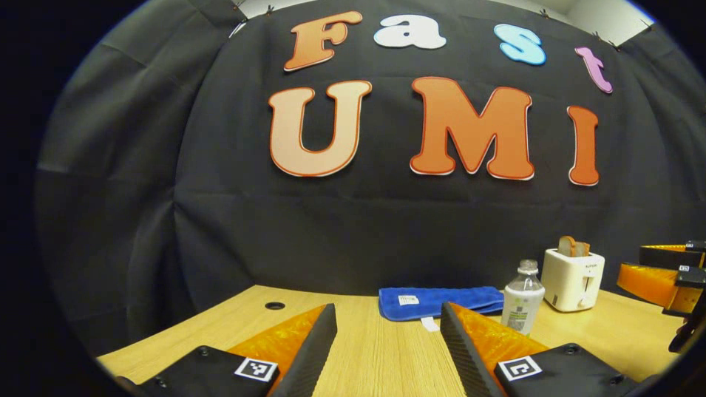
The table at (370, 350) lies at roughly 36 centimeters from the camera.
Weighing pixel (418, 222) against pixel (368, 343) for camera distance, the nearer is pixel (368, 343).
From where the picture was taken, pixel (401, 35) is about 61 centimeters away.
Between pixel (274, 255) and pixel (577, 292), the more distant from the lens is pixel (274, 255).
